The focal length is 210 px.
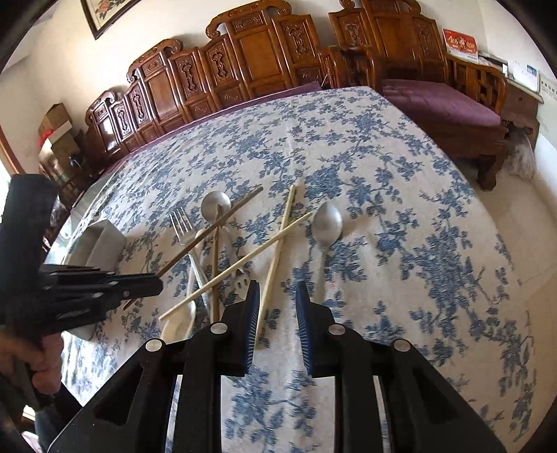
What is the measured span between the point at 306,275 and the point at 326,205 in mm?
74

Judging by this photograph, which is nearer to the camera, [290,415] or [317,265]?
[290,415]

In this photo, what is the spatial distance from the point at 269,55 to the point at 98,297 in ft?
4.341

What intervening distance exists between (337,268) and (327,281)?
0.049ft

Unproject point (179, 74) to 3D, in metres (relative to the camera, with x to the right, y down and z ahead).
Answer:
(-0.635, -0.997, 1.029)

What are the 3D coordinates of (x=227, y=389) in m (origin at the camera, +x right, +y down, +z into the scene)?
(-0.041, 0.132, 0.134)

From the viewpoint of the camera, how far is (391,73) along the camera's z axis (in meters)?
0.873

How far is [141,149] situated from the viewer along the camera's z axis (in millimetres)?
1271

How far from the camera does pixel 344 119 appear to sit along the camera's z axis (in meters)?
0.374

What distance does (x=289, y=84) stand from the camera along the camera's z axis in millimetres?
1035

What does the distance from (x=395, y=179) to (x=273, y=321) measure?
0.212 m

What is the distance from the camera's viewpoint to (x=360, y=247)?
0.622ft

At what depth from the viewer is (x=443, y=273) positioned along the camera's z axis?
144 millimetres

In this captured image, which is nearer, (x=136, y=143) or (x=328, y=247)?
(x=328, y=247)

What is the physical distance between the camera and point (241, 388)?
133 millimetres

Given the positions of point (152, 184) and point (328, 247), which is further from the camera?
point (152, 184)

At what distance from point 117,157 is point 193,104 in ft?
3.037

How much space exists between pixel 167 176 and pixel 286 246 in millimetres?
354

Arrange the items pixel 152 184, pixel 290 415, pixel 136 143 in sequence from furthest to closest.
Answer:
1. pixel 136 143
2. pixel 152 184
3. pixel 290 415

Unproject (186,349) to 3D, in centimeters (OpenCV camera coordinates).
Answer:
(-3.4, 4.5, 6.5)

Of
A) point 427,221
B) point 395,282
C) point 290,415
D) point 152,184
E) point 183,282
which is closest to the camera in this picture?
point 290,415

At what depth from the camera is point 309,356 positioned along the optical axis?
0.231 ft

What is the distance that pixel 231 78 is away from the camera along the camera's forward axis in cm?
104.4
